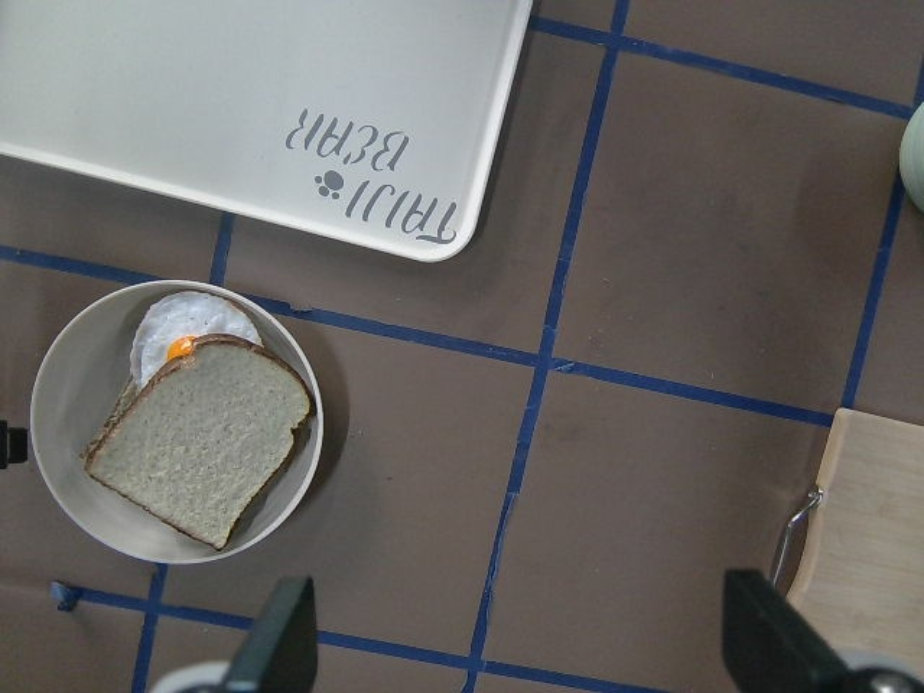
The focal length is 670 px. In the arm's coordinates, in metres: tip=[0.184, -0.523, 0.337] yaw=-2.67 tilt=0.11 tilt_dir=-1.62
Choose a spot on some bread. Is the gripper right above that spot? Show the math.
Bread: at (204, 436)
Where the gripper would land: (458, 418)
Error right in the picture: about -0.175 m
Error up in the picture: about -0.004 m
Picture right, in the arm's axes = (cos(yaw), sin(yaw)) = (cos(-2.67), sin(-2.67)) = (-0.891, -0.454)
Picture up, in the arm's axes = (-sin(yaw), cos(yaw)) = (0.454, -0.891)
Move = error right * picture right + error up * picture up = -0.175 * (-0.891, -0.454) + (-0.004) * (0.454, -0.891) = (0.154, 0.083) m
Goal = tip + move = (0.184, -0.523) + (0.154, 0.083) = (0.338, -0.440) m
Length of the move = sqrt(0.154^2 + 0.083^2) = 0.175 m
Lined up (within 0.02 m)? 0.175 >= 0.02, so no
